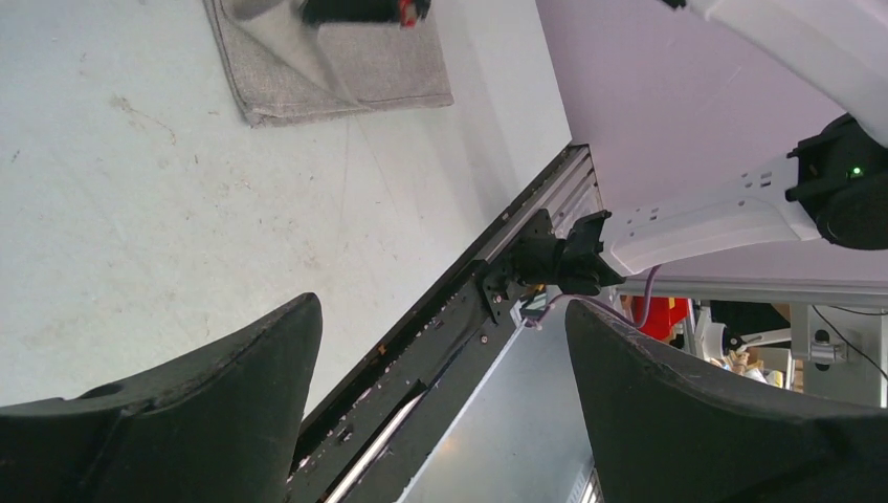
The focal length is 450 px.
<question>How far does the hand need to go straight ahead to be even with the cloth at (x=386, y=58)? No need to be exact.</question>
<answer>36 cm</answer>
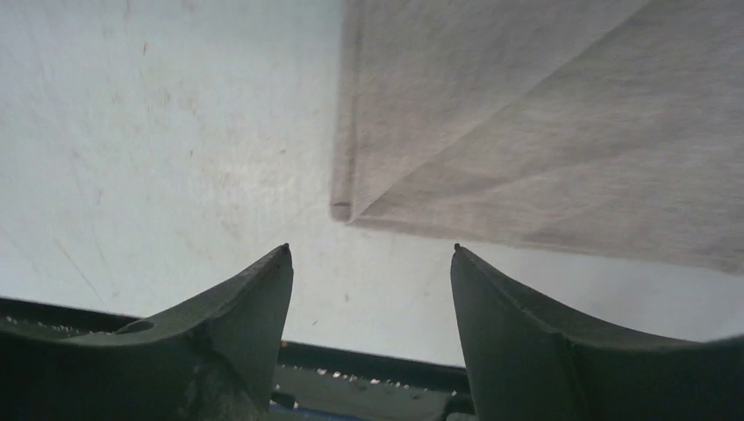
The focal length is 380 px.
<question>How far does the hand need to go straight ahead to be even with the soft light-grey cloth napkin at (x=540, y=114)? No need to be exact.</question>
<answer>9 cm</answer>
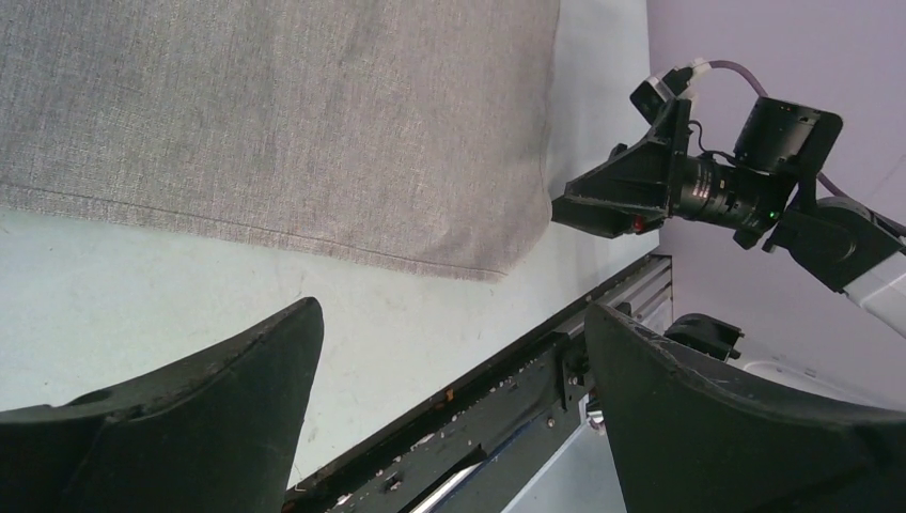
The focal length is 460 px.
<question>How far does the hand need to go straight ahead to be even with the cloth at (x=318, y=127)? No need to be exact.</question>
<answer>16 cm</answer>
